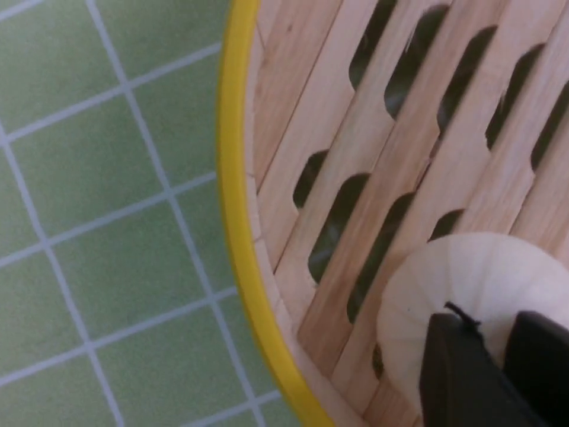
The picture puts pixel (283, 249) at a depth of 143 mm.
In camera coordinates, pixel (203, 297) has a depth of 182 mm.
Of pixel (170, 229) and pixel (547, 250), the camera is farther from pixel (170, 229).
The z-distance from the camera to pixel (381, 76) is 147 mm.
